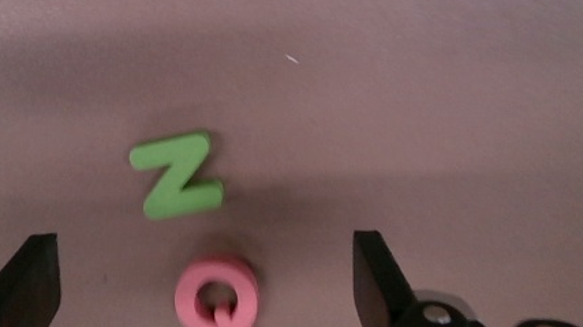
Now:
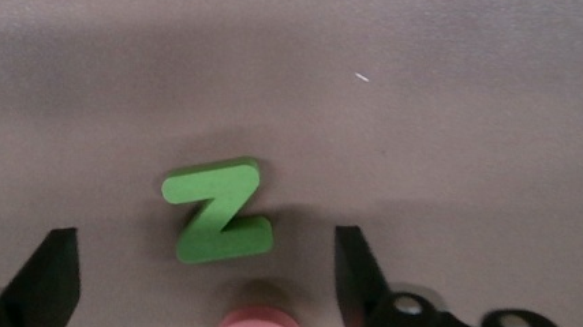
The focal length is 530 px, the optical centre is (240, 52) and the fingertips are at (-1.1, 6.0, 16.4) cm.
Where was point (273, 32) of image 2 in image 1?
[217, 24]
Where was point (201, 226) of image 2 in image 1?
[163, 188]
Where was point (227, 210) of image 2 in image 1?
[184, 174]
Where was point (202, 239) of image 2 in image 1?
[165, 198]
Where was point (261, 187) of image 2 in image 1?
[212, 154]
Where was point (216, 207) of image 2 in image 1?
[174, 172]
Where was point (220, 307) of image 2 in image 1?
[183, 254]
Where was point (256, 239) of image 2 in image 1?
[209, 196]
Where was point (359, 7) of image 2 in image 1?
[287, 1]
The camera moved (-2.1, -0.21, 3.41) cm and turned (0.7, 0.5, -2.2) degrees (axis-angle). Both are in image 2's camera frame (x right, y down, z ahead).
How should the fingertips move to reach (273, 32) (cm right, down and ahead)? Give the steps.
Same point in image 1: (217, 24)
Lens distortion: small
With the camera's turn undone = (217, 24) rotated by (-0.7, -0.5, 2.2) degrees = (213, 30)
Parallax in x = 213 − 273 = -60 px
Pixels from centre = 213 − 240 = -27 px
Depth = (focal length × move right − pixels from centre × move ahead) / parallax = (530 × (-2.1) − (-27) × 3.41) / (-60) = (-1113 − (-92.07)) / (-60) = -1020.93 / (-60) = 17.0 cm
Right of the camera = (x − centre x) × depth / focal length = (273 − 240) × 17.0 / 530 = 1.1 cm
Down from the camera = (y − centre y) × depth / focal length = (32 − 52) × 17.0 / 530 = -0.6 cm
Offset = (right, down, depth) − fingertips = (1.1, -0.6, 17.0) − (-1.1, 6.0, 16.4) = (2.2, -6.6, 0.6) cm
Between the fingers? no
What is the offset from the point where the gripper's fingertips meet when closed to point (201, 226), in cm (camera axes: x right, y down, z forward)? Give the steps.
Same point in image 1: (163, 188)
Lens distortion: small
With the camera's turn undone = (163, 188) rotated by (-0.7, -0.5, 2.2) degrees = (153, 192)
Parallax in x = 153 − 201 = -48 px
Pixels from centre = 153 − 240 = -87 px
Depth = (focal length × move right − pixels from centre × move ahead) / parallax = (530 × (-2.1) − (-87) × 3.41) / (-48) = (-1113 − (-296.67)) / (-48) = -816.33 / (-48) = 17.0 cm
Right of the camera = (x − centre x) × depth / focal length = (201 − 240) × 17.0 / 530 = -1.3 cm
Down from the camera = (y − centre y) × depth / focal length = (226 − 52) × 17.0 / 530 = 5.6 cm
Offset = (right, down, depth) − fingertips = (-1.3, 5.6, 17.0) − (-1.1, 6.0, 16.4) = (-0.2, -0.4, 0.6) cm
Between the fingers? maybe
